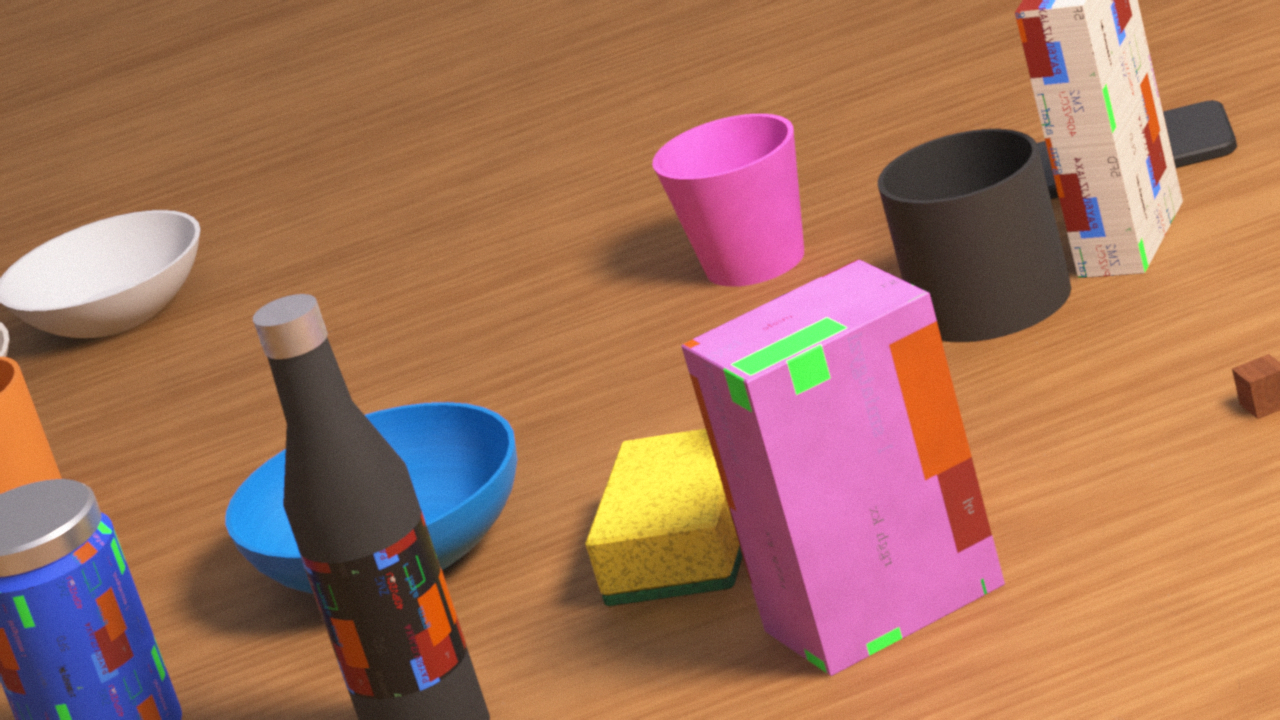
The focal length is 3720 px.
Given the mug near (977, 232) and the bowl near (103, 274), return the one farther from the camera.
bowl

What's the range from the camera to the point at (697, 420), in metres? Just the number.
2.00

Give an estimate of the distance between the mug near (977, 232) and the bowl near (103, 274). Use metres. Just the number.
0.68

